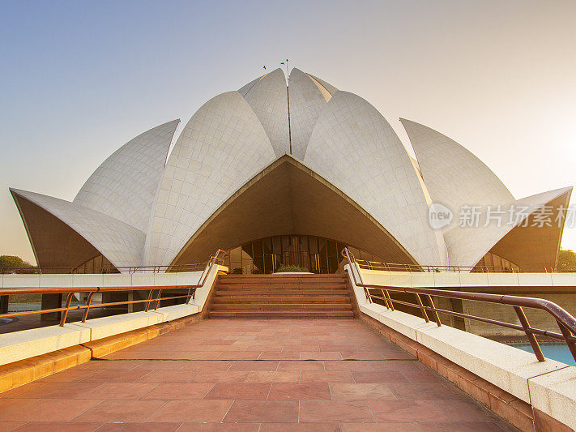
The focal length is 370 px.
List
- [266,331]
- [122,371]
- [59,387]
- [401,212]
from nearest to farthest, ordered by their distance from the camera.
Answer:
[59,387] → [122,371] → [266,331] → [401,212]

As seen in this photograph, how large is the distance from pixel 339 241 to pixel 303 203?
18.1 feet

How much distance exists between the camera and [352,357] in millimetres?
4767

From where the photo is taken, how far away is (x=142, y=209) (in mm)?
25354

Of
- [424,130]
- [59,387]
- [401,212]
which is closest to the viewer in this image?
[59,387]

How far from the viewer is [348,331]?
728 centimetres

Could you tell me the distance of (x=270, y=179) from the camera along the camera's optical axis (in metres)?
22.8

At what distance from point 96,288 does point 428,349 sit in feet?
14.1

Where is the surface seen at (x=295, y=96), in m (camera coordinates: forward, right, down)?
(29.83, 0.58, -9.59)

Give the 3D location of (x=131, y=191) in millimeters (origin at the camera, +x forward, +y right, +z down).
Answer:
(26358, -11174, -1741)

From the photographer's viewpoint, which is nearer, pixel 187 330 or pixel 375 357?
pixel 375 357

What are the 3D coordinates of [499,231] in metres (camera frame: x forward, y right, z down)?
(22.25, 12.62, 0.92)

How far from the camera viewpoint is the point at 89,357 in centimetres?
465

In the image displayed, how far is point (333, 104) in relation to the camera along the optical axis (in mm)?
25015

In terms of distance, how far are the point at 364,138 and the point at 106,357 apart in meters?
21.5

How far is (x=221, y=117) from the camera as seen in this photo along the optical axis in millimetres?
23660

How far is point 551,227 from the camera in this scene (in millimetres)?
25652

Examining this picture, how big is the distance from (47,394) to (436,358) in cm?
378

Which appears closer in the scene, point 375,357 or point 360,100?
point 375,357

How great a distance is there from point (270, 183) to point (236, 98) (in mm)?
6213

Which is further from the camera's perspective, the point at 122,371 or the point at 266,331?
the point at 266,331

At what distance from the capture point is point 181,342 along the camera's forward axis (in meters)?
6.01

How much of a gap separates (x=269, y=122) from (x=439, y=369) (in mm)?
26054
